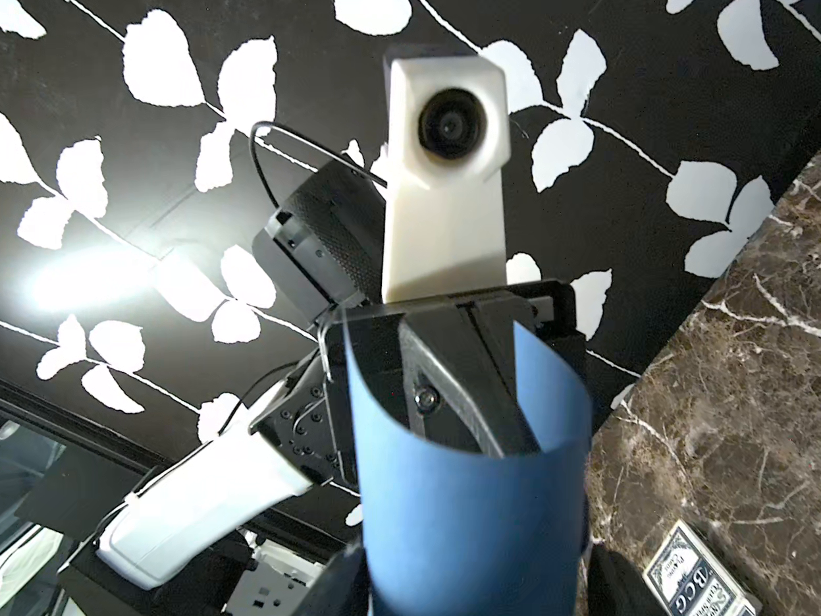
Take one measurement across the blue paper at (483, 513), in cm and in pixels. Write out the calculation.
Real size ≈ 4.0 cm
Opposite edges: (363, 521), (582, 508)
Size in pixels = sqrt((582 - 363)^2 + (521 - 508)^2) = 219 px
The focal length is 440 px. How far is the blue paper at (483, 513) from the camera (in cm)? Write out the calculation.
Distance = focal length * real size / size in pixels = 440 * 4.0 / 219 = 8.0 cm
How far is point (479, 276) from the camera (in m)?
0.161
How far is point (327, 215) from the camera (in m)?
0.215
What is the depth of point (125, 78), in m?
0.531
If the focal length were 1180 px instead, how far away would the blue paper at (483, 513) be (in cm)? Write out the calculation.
Distance = focal length * real size / size in pixels = 1180 * 4.0 / 219 = 21.6 cm
